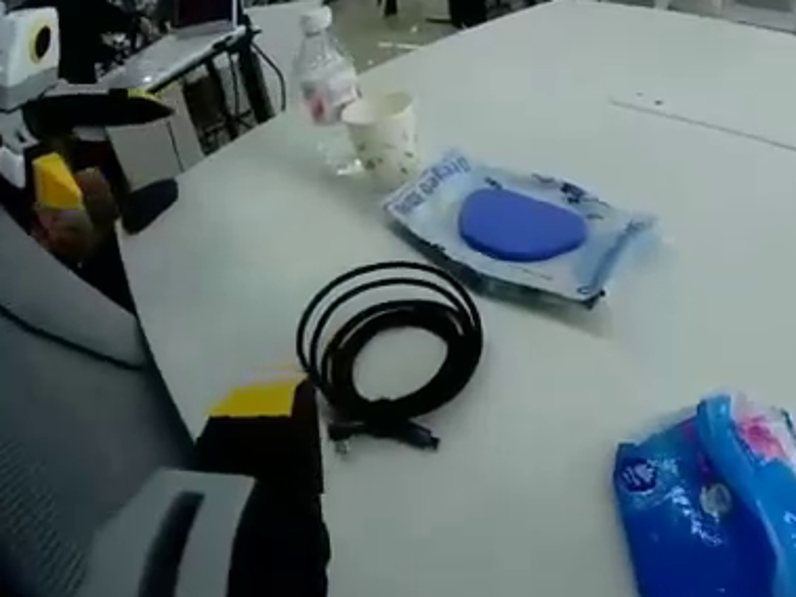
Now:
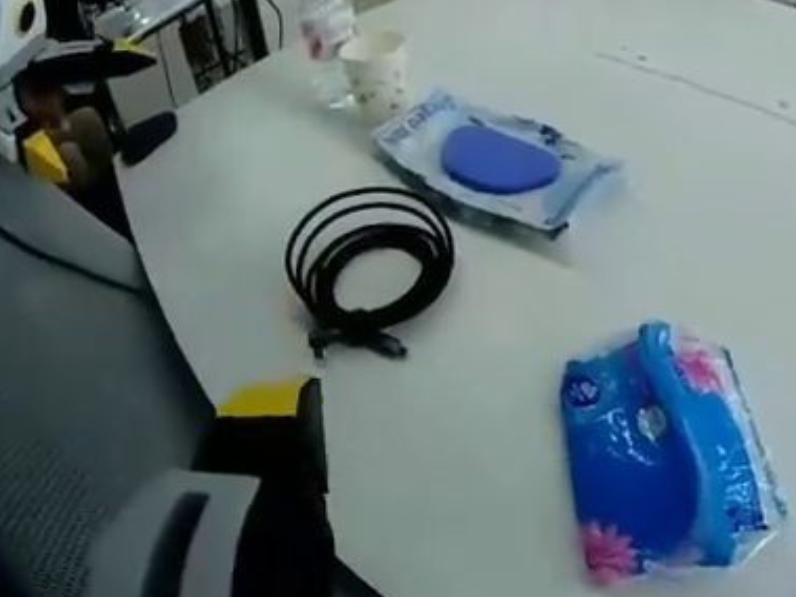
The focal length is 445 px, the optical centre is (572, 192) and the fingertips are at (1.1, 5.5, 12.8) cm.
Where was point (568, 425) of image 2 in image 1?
[625, 512]
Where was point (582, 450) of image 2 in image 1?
[644, 537]
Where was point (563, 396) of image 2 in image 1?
[617, 480]
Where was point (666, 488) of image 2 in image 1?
[737, 566]
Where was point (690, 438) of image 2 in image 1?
[761, 513]
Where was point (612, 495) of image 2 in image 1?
[679, 579]
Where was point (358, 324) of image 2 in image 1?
[382, 415]
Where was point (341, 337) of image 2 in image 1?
[365, 428]
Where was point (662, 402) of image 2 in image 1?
[726, 479]
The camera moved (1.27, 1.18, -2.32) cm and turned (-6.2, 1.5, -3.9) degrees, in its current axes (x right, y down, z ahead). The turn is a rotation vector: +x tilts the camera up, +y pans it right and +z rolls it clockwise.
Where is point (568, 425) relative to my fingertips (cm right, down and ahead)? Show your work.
Same point in image 1: (625, 512)
Lens distortion: too large to triangulate
Depth ≈ 20.8 cm
Right of the camera ≈ -0.2 cm
Down from the camera ≈ 12.1 cm
Offset = (right, down, depth) - fingertips = (-0.2, 12.1, 20.8) - (1.1, 5.5, 12.8) = (-1.3, 6.6, 8.0) cm
Would the fingertips close on that exact spot? no
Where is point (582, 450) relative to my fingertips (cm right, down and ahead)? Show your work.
Same point in image 1: (644, 537)
Lens distortion: too large to triangulate
Depth ≈ 19.5 cm
Right of the camera ≈ 0.5 cm
Down from the camera ≈ 12.9 cm
Offset = (right, down, depth) - fingertips = (0.5, 12.9, 19.5) - (1.1, 5.5, 12.8) = (-0.6, 7.4, 6.7) cm
Would the fingertips close on that exact spot? no
